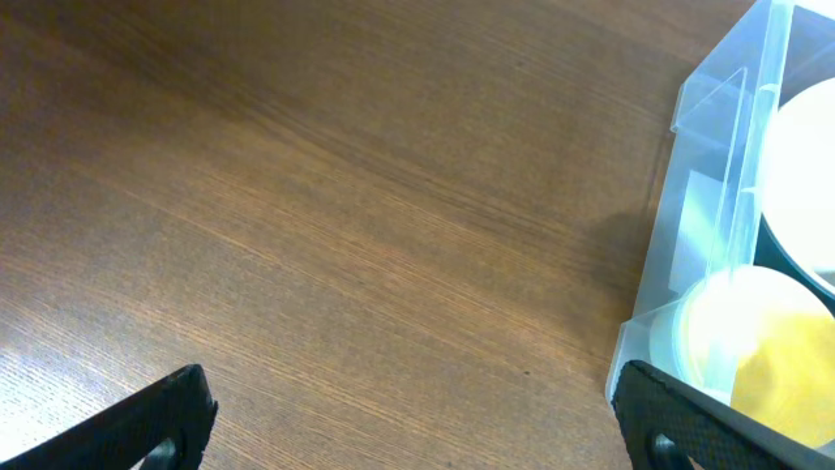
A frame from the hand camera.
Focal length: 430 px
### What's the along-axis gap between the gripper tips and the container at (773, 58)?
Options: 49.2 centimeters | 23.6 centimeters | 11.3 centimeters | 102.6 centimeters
23.6 centimeters

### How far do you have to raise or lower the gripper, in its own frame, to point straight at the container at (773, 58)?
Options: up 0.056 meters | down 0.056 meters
up 0.056 meters

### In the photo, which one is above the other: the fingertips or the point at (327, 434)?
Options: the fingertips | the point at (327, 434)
the fingertips

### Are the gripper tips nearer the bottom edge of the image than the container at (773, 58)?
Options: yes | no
yes

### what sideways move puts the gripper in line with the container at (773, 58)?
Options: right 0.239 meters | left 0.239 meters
right 0.239 meters

